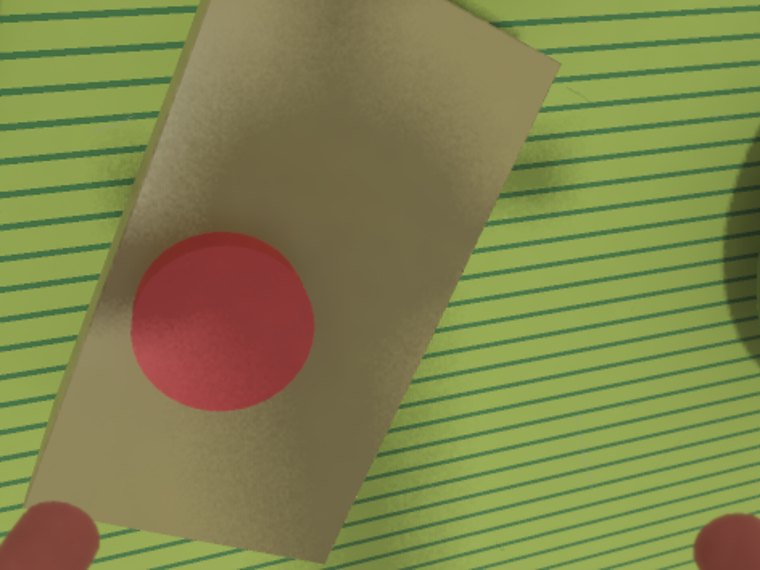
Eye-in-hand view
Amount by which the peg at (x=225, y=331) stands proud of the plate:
1.2cm
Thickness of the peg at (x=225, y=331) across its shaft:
4.2cm
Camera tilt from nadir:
24 deg
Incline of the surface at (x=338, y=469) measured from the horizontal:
0 deg
